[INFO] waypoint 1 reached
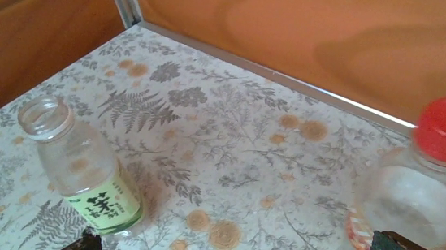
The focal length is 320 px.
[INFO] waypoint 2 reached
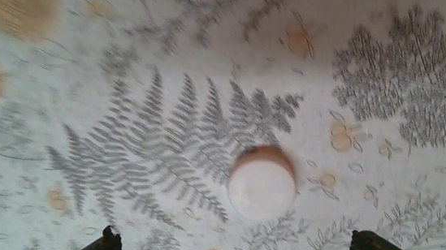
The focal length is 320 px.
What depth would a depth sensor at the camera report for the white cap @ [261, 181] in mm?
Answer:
178 millimetres
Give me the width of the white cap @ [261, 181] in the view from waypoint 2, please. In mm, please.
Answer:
38 millimetres
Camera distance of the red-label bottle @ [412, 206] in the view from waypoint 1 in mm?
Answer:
177 millimetres
